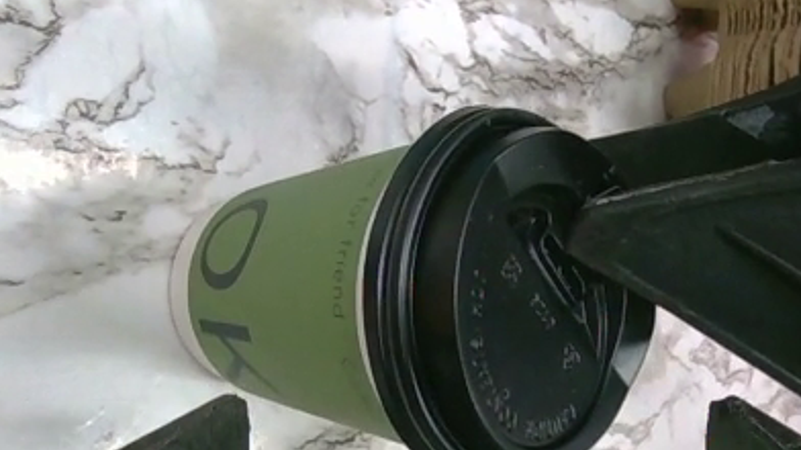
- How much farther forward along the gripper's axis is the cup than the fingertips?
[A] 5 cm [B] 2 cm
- [B]
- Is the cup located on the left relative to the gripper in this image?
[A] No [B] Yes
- [B]
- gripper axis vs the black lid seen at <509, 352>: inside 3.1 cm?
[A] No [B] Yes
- [B]
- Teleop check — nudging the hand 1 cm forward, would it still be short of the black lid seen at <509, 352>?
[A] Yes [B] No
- [A]
